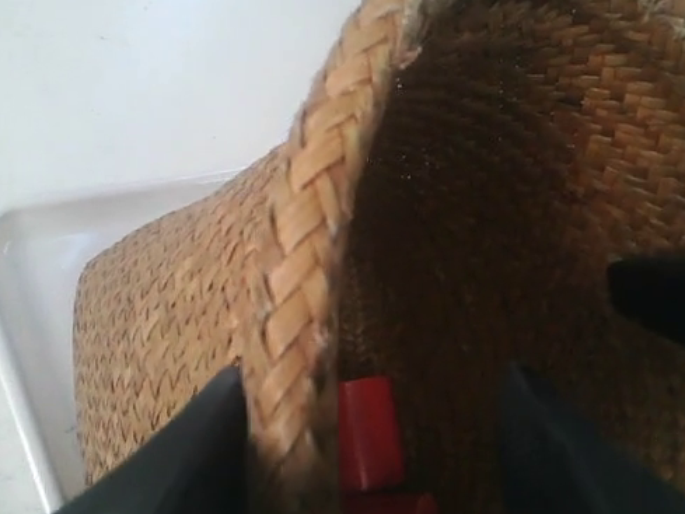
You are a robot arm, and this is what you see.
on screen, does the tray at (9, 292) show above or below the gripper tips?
above

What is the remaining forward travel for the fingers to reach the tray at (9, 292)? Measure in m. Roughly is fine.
~0.20 metres

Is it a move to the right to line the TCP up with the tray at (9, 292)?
no

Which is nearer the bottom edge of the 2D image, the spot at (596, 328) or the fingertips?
the fingertips

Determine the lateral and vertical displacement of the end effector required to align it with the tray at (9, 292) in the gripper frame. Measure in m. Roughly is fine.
left by 0.17 metres, then down by 0.07 metres

